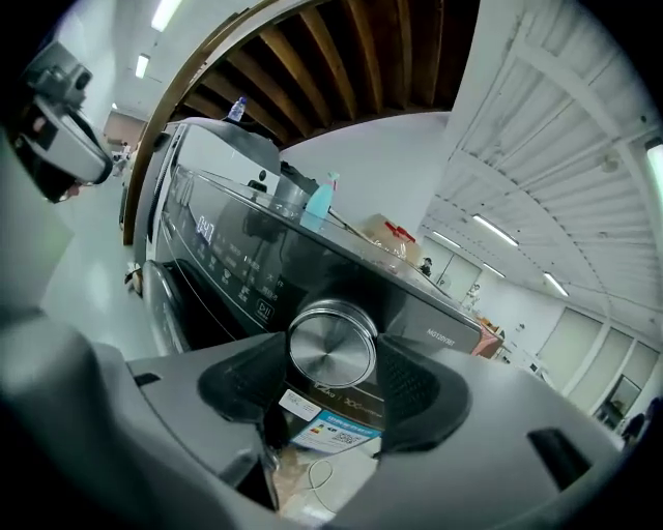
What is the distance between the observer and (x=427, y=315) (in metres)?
0.093

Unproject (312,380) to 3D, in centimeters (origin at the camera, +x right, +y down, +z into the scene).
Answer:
(-1.5, 9.4, 10.5)

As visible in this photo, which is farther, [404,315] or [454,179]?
[454,179]

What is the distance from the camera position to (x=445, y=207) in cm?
364.6

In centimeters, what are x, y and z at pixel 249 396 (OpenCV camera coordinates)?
(-4.0, 6.5, 5.6)

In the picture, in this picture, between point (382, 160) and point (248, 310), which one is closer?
point (248, 310)

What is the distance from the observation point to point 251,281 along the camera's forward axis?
4.83 inches

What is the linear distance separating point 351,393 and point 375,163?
1.791 meters

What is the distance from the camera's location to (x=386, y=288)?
0.099 meters

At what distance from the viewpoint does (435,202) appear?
12.270 feet

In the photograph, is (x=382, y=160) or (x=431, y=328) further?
(x=382, y=160)

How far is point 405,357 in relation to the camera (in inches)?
2.46

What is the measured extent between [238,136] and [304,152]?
4.381 ft

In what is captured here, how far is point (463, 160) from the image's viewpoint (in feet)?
5.277

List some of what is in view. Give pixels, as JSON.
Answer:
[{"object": "sticker label", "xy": [341, 429]}]

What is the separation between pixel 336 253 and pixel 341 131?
75.23 inches

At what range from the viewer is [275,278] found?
0.383ft
